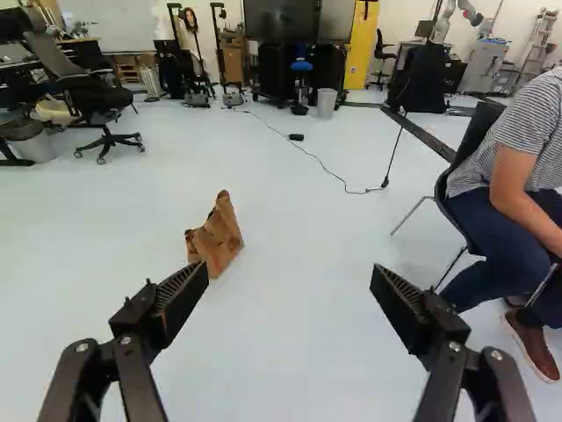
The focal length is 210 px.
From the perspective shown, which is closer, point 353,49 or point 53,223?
point 53,223

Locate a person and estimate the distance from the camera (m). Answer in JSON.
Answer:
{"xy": [518, 189], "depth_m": 0.651}

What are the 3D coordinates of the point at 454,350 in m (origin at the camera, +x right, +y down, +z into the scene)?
(0.082, 0.064, 0.100)

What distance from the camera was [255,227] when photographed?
4.889 feet

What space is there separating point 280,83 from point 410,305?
4.36 meters

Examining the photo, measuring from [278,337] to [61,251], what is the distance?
1.47 metres

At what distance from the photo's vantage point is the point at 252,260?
1.26m

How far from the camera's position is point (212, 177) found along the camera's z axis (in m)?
2.00

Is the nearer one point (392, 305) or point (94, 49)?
point (392, 305)

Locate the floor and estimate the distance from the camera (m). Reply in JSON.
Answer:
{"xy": [307, 220], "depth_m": 1.561}

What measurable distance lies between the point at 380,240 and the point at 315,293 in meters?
0.62

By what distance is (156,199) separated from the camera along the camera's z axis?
171.8 cm

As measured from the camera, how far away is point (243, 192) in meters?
1.82

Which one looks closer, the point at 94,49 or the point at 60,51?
the point at 60,51

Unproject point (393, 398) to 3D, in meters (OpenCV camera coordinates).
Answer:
(0.402, 0.685, 0.781)

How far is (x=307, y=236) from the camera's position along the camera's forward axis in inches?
56.46

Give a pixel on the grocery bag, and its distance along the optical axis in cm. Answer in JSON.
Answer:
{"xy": [215, 237], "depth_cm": 112.1}

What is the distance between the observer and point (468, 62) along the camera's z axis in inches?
181.38

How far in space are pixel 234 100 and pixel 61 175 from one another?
2.99 m

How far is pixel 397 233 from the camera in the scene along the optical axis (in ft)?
4.82
